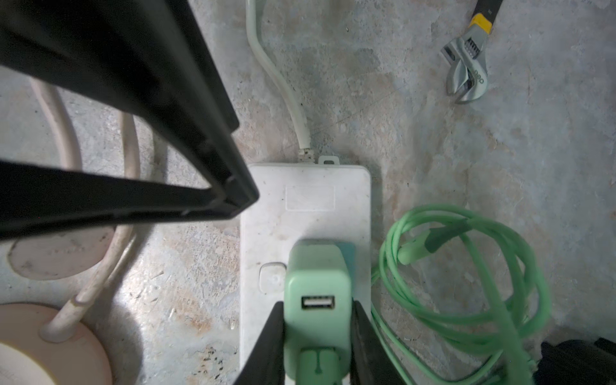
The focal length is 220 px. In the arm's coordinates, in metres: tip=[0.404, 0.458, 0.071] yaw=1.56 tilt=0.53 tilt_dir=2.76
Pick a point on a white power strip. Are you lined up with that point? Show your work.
White power strip: pixel (313, 203)
Going straight down, the gripper lands at: (296, 266)
Gap right in the picture ≈ 0.006 m
Gap up in the picture ≈ 0.043 m
Picture right, in the arm's axes = (cos(yaw), sin(yaw)) = (cos(1.56), sin(1.56)) = (0.011, 1.000)
Picture up, in the arm's axes = (-sin(yaw), cos(yaw)) = (-1.000, 0.011)
Move = gap right × picture right + gap up × picture up = 0.006 × (0.011, 1.000) + 0.043 × (-1.000, 0.011) = (-0.043, 0.006) m
Goal = tip + move = (0.404, 0.458) + (-0.043, 0.006) = (0.361, 0.464) m
Distance to move = √((-0.043)² + 0.006²) = 0.043 m
Lined up (within 0.02 m)? 0.043 ≥ 0.02, so no
